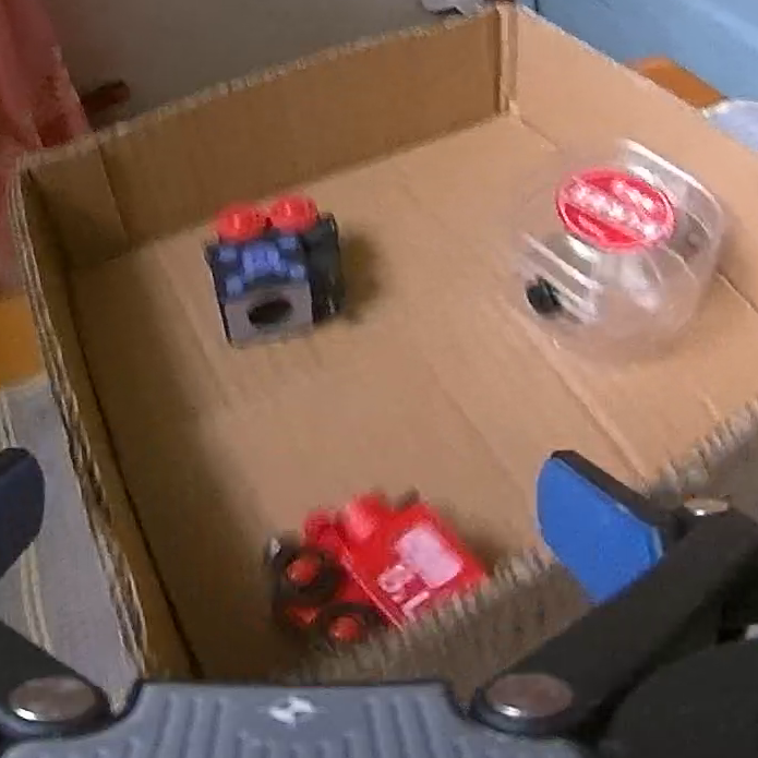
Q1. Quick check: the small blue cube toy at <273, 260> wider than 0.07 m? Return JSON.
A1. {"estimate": false}

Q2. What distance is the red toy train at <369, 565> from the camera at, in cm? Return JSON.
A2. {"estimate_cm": 20.6}

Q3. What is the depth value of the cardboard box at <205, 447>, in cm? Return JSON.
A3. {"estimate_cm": 27.2}

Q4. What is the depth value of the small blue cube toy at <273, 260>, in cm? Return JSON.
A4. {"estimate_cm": 29.9}

